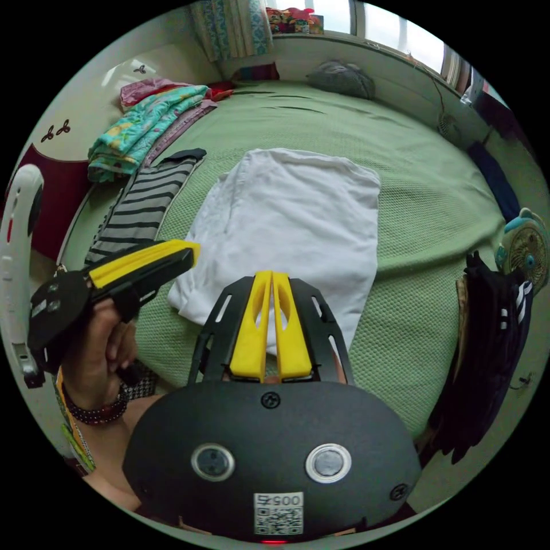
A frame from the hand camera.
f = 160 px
In this image, the depth of the surface at (390, 373) is roughly 207 mm.
Between the surface at (314, 140) and the surface at (348, 246), the one lying at greater depth is the surface at (314, 140).
In this image, the depth of the surface at (166, 200) is roughly 287 mm.
Of the surface at (407, 344) and the surface at (200, 154), the one farther from the camera is the surface at (200, 154).
In this image, the depth of the surface at (342, 224) is roughly 257 mm.
